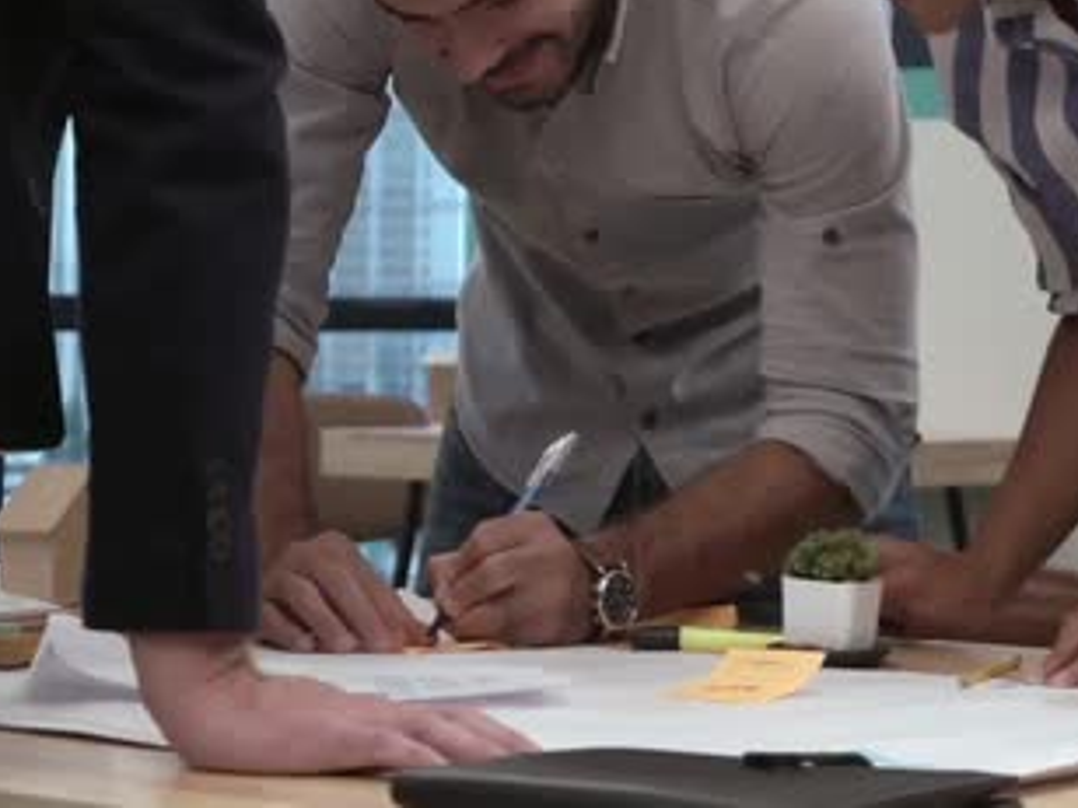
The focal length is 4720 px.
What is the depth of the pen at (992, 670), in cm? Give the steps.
Opposite edges: (959, 681), (1023, 663)
Physical size across the line of sight ≈ 3.4 cm
Size in pixels = √((1023 − 959)² + (681 − 663)²) = 66 px
Depth = focal length × physical size / size in pixels = 4720 × 3.4 / 66 = 243.2 cm
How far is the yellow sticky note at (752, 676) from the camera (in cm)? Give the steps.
Opposite edges: (682, 695), (823, 656)
Physical size across the line of sight ≈ 7.2 cm
Size in pixels = √((823 − 682)² + (695 − 656)²) = 146 px
Depth = focal length × physical size / size in pixels = 4720 × 7.2 / 146 = 232.8 cm
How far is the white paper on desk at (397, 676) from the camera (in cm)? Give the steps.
Opposite edges: (30, 666), (546, 673)
Physical size across the line of sight ≈ 24.8 cm
Size in pixels = √((546 − 30)² + (673 − 666)²) = 516 px
Depth = focal length × physical size / size in pixels = 4720 × 24.8 / 516 = 226.9 cm
